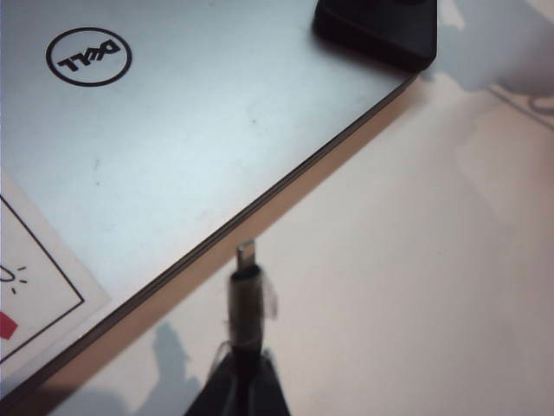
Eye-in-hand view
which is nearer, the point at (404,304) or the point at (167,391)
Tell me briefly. I'd say the point at (167,391).
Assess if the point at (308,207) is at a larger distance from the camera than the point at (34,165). yes
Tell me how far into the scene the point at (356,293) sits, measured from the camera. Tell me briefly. The depth is 0.198 m.
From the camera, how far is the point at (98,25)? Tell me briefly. Depth: 0.211 m.
